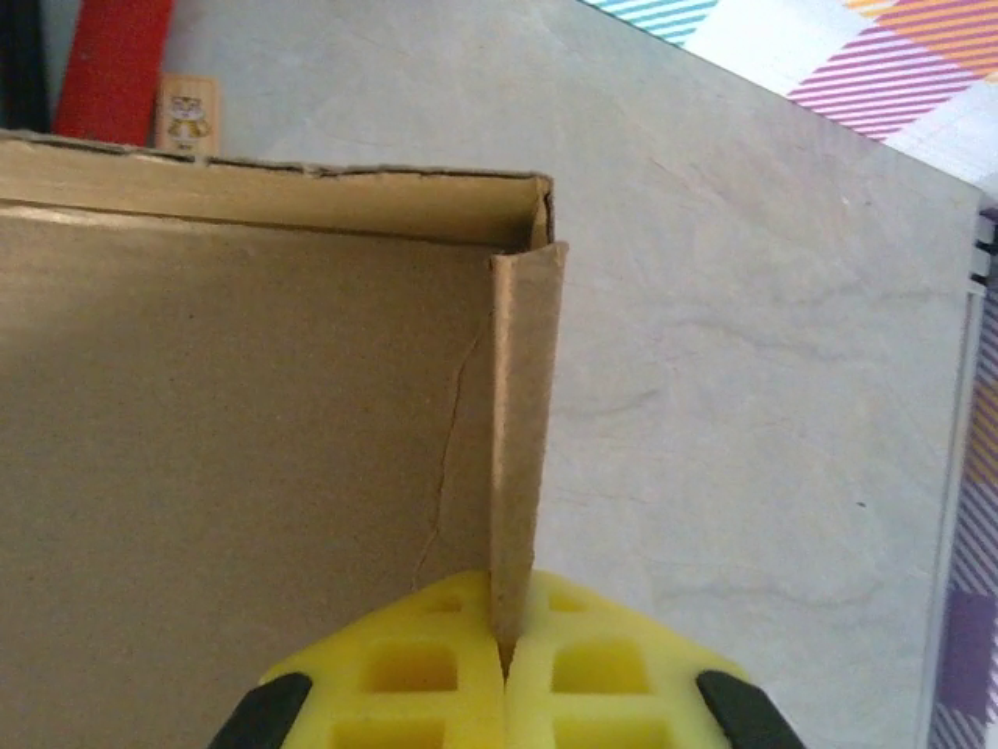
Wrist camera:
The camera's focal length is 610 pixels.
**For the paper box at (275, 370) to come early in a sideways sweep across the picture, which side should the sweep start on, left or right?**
Left.

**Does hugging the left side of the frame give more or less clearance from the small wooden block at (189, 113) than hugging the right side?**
Less.

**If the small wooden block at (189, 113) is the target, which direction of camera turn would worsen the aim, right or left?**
Right.

